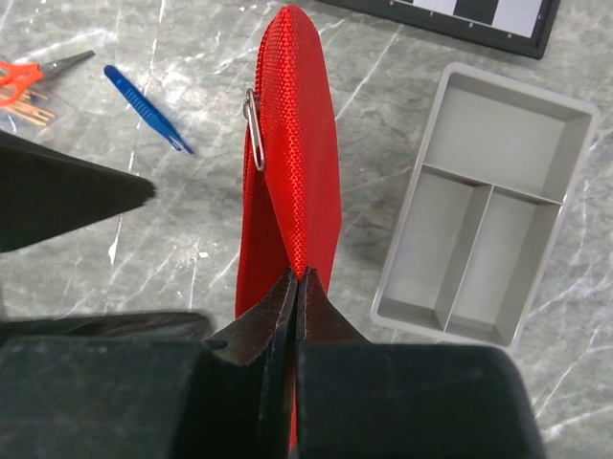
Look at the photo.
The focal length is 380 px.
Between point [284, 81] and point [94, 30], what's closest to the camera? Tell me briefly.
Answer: Point [284, 81] sits closer.
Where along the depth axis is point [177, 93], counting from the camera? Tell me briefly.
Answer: The camera is 13.4 inches from point [177, 93].
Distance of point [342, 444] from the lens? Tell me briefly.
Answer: Its depth is about 1.1 inches.
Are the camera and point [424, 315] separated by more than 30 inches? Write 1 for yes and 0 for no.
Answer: 0
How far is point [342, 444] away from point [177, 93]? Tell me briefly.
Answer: I get 14.4 inches.
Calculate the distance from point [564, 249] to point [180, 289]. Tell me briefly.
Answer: About 15.1 inches apart.
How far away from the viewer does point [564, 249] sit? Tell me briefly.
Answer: About 14.7 inches from the camera.
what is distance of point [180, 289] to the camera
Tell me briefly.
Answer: About 14.5 inches.
